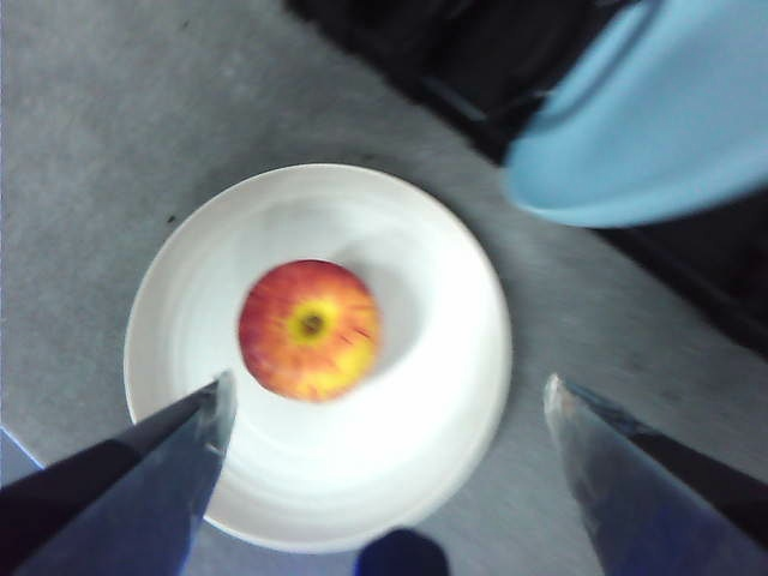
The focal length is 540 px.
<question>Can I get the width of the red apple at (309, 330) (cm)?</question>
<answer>Just about 6.2 cm.</answer>
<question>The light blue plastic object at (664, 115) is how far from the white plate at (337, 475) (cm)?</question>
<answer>I get 22.6 cm.</answer>
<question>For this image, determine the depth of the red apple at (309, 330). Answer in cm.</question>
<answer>The camera is 24.0 cm from the red apple at (309, 330).</answer>
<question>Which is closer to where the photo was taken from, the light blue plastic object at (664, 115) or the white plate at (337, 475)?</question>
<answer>The light blue plastic object is closer.</answer>
